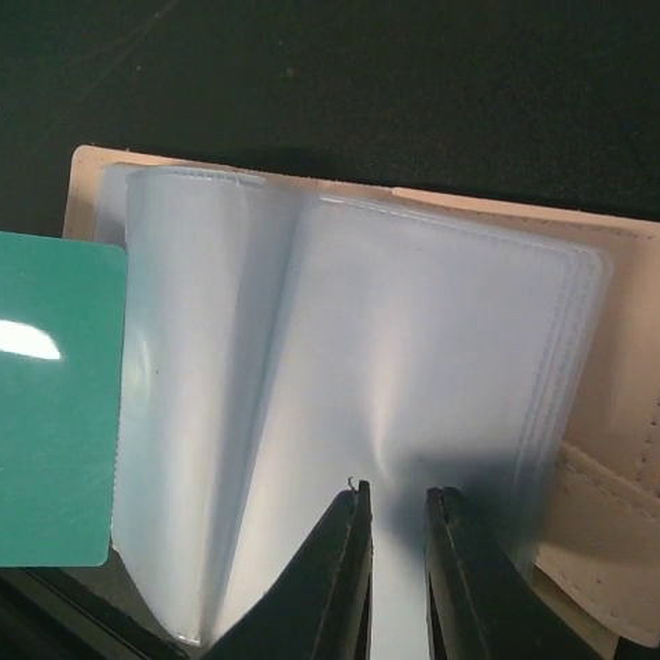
**Question:** You're looking through the wrist camera. How would you move to aim straight at the teal credit card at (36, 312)? A rough figure will do. Don't use digits.
**Answer:** left eight centimetres, then up two centimetres

**Question:** Please estimate how far the teal credit card lies ahead of the gripper tips along its pointing axis. A rough figure will do. Don't use digits.
**Answer:** four centimetres

